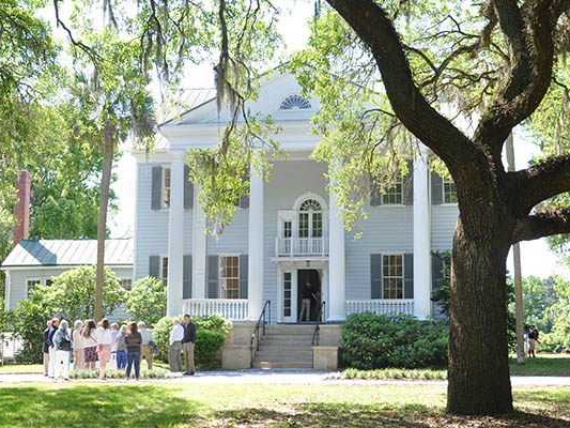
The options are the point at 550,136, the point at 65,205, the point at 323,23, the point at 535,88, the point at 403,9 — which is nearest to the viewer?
the point at 535,88

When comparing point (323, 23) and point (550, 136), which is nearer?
point (323, 23)

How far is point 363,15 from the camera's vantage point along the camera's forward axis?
29.9ft

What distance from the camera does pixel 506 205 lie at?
922cm

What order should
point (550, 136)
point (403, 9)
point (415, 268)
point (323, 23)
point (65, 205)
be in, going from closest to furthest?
point (403, 9), point (323, 23), point (550, 136), point (415, 268), point (65, 205)

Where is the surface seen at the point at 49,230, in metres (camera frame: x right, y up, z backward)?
(-13.00, -0.92, -44.76)

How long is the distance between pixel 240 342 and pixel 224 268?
190 inches

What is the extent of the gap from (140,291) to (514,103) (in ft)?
63.0

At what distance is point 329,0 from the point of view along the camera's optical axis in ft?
30.7

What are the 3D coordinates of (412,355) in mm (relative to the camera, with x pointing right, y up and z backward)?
(3339, -3718, -21369)

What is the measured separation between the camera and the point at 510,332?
24.2 meters

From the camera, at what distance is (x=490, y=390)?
8902 millimetres

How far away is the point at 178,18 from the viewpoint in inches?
577

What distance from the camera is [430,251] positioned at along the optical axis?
25.7 metres

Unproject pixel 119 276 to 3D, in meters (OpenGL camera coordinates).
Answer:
(-6.69, -2.53, -32.74)

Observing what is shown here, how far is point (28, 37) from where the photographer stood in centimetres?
1348

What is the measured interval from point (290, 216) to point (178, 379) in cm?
1080

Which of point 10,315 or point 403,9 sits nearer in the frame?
point 403,9

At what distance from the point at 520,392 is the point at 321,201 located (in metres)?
15.0

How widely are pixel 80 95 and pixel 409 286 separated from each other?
47.6ft

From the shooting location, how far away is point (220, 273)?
2816cm

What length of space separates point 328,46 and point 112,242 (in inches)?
868
